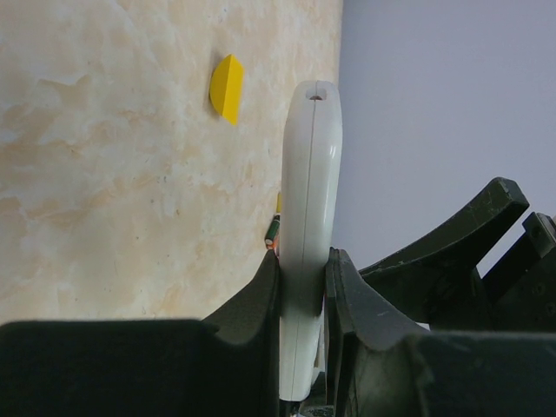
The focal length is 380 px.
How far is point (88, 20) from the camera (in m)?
0.186
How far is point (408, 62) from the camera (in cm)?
80.7
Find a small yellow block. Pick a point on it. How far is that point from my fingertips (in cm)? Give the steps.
Where the fingertips would meet: pixel (310, 257), depth ≈ 14.9 cm
Small yellow block: pixel (226, 84), depth ≈ 29.8 cm
Ahead = object depth − fingertip depth = 29.8 − 14.9 = 14.9 cm
Right of the fingertips ≈ -6.7 cm
Down from the fingertips ≈ -11.8 cm
Total distance = √(ahead² + right² + down²) = √(14.9² + (-6.7)² + (-11.8)²) = 20.2 cm
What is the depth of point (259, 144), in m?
0.408
